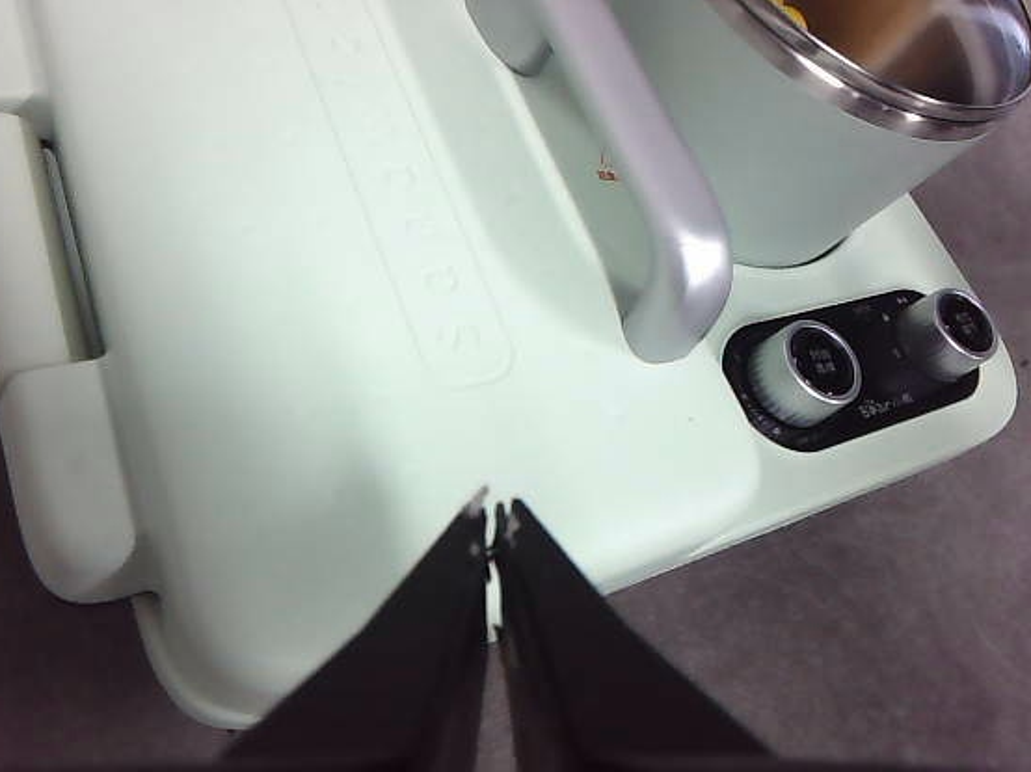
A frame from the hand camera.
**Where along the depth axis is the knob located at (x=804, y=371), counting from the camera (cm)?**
Roughly 28.8cm.

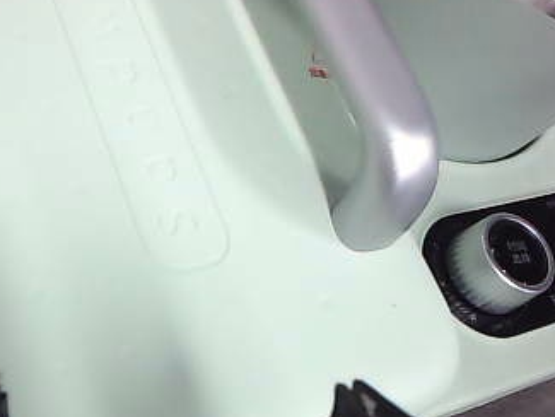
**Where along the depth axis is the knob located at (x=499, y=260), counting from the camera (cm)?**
Roughly 28.0cm.

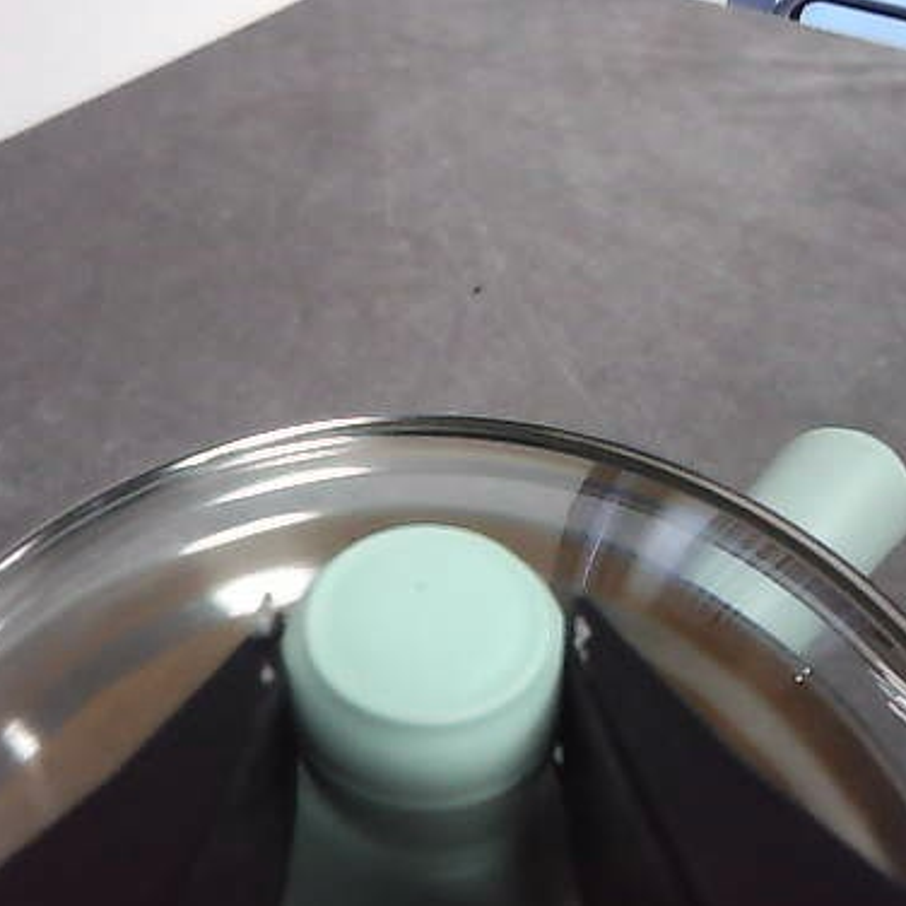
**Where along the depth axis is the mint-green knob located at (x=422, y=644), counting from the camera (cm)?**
Roughly 10.3cm.

